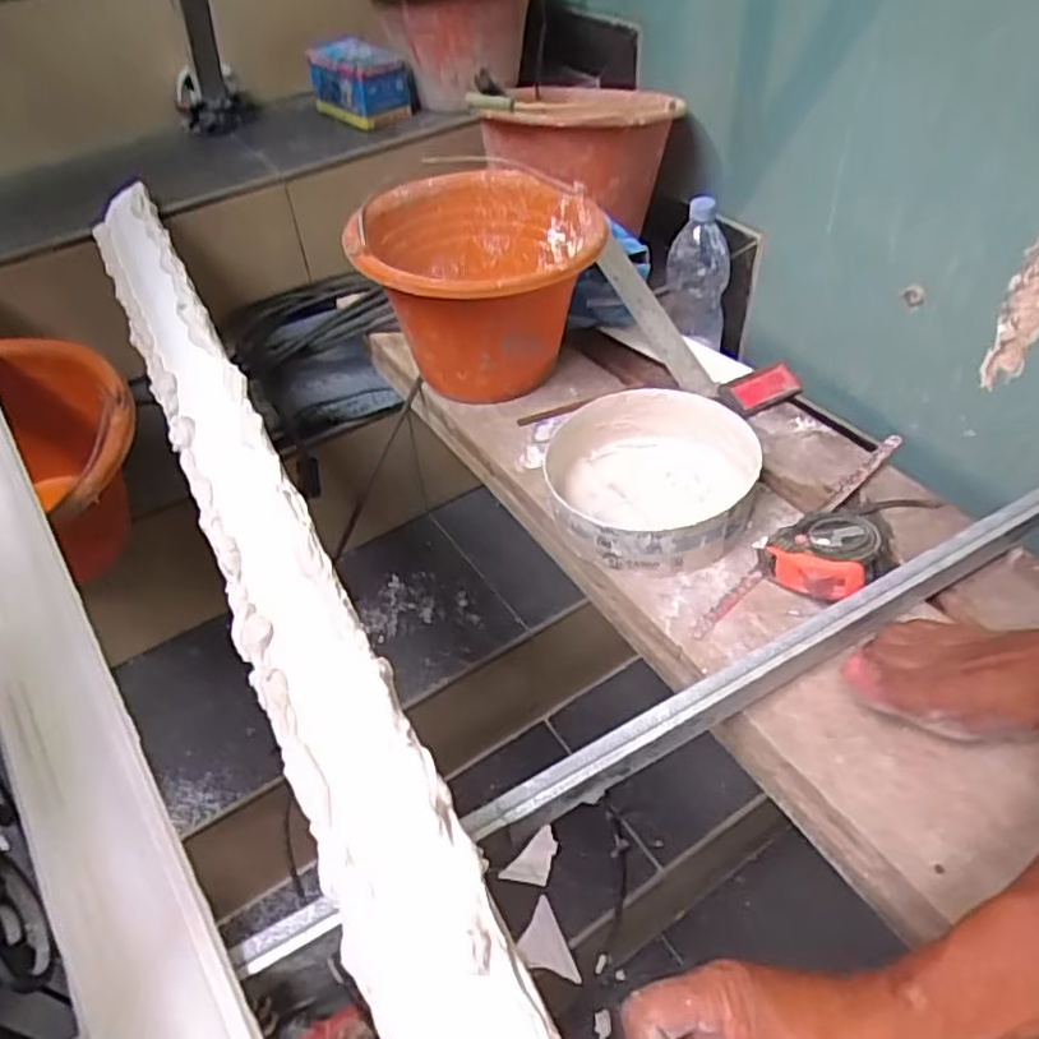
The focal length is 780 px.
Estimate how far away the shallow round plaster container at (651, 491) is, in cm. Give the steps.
Edge pixels: (542, 468), (762, 468)
Physical size ~ 19.4 cm
Apparent size = 762 - 542 = 220 px
Depth = focal length * physical size / apparent size = 780 * 19.4 / 220 = 68.8 cm
